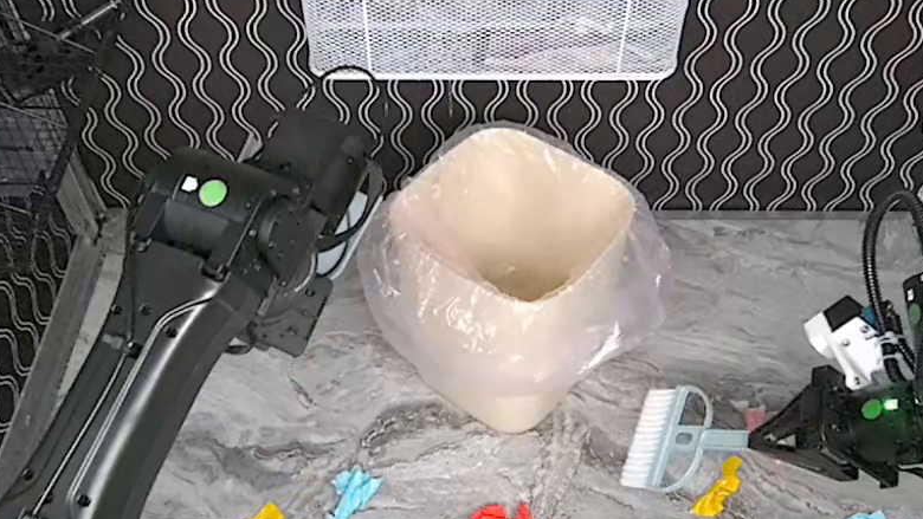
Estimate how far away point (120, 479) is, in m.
0.449
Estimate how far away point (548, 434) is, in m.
1.012
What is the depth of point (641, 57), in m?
0.916
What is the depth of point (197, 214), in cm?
47.6
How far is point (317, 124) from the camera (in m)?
0.557
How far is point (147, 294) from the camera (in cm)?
46.6
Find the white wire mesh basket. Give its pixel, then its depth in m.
(542, 5), 1.041 m
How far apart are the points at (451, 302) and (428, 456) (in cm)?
25.6
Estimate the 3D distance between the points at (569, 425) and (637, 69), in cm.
40.3
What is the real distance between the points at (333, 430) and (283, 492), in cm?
9.0
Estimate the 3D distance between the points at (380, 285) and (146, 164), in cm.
49.9
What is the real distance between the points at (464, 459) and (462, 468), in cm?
1.4
